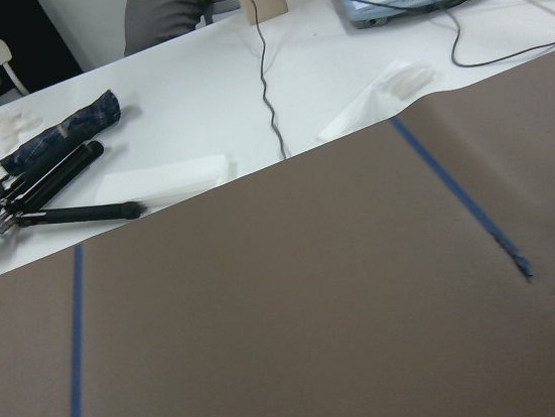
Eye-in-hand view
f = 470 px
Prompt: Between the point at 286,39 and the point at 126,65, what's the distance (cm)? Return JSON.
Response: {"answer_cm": 38.9}

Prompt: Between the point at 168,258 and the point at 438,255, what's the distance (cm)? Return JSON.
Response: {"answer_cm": 27.3}

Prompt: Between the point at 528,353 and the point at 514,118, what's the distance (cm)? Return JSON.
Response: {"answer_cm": 26.7}

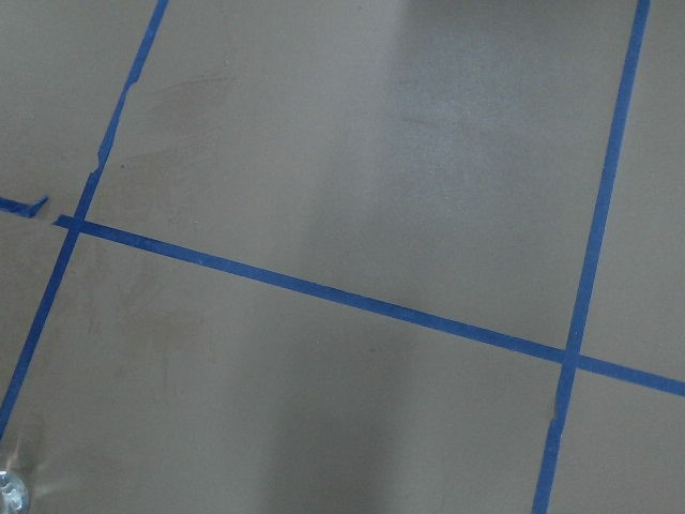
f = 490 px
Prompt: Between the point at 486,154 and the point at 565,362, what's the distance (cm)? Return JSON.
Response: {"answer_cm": 16.8}

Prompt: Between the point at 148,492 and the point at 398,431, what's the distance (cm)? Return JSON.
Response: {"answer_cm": 19.1}

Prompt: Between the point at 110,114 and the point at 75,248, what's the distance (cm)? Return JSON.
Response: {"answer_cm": 11.9}

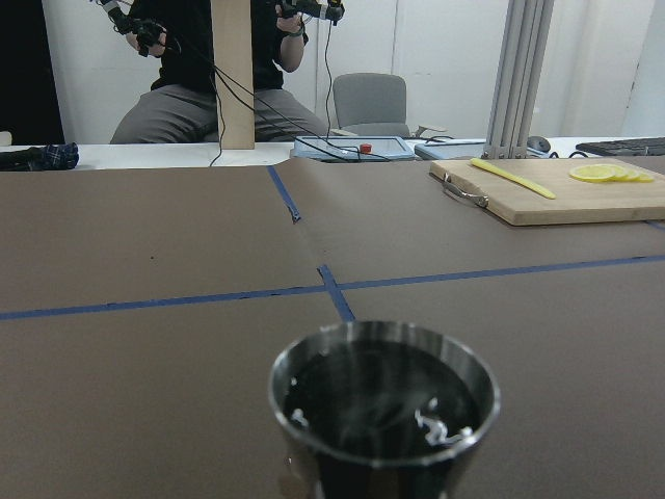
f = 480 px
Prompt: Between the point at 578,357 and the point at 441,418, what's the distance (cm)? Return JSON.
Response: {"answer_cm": 17.3}

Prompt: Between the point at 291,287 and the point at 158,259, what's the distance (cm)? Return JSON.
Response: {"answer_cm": 12.8}

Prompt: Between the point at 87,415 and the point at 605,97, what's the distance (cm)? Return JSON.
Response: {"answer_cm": 277.6}

